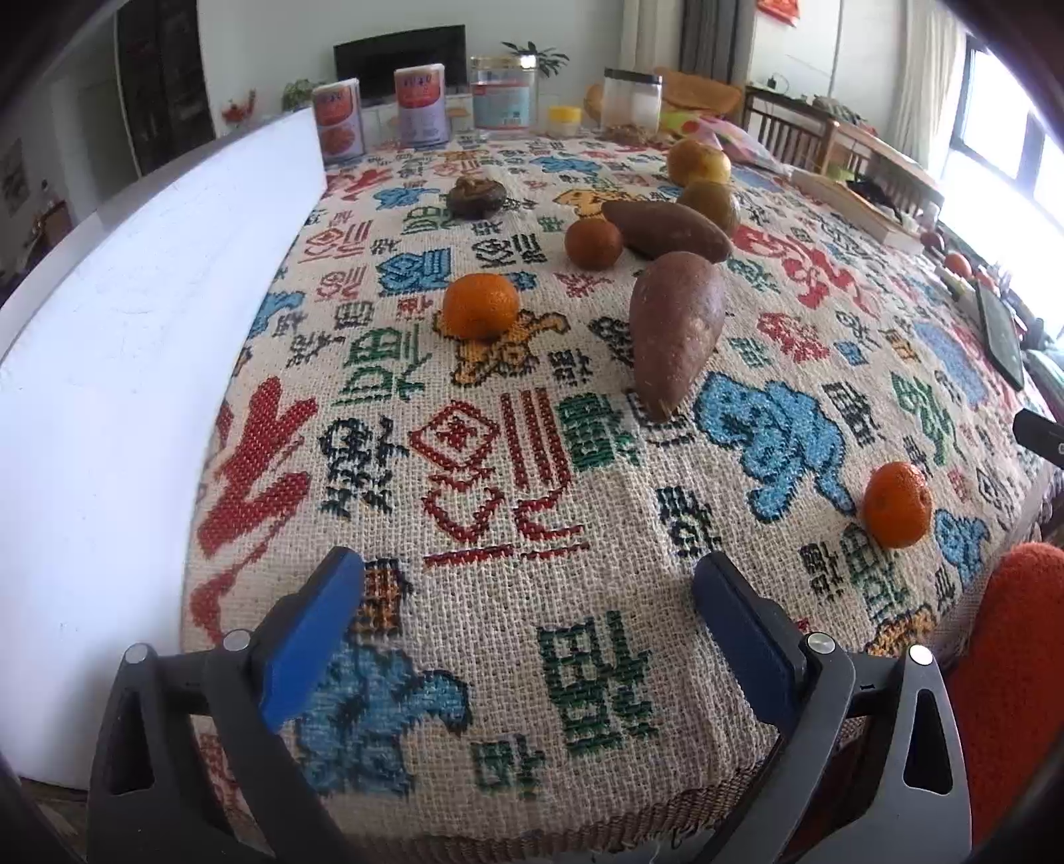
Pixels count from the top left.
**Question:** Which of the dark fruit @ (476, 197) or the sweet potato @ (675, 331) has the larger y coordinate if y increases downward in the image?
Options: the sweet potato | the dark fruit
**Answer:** the sweet potato

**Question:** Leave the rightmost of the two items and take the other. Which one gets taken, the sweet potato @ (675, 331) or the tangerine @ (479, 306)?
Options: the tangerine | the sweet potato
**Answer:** the tangerine

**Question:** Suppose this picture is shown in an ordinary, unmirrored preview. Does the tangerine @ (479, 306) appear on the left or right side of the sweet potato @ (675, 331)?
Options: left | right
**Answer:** left

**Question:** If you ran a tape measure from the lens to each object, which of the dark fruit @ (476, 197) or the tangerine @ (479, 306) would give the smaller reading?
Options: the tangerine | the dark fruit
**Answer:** the tangerine

